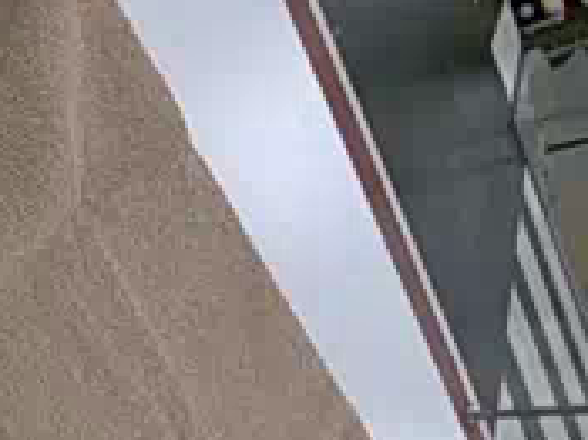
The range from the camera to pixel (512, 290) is 5.08 metres.
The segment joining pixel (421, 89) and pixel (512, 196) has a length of 1.94 metres.
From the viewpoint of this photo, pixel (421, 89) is 4.27 metres away.
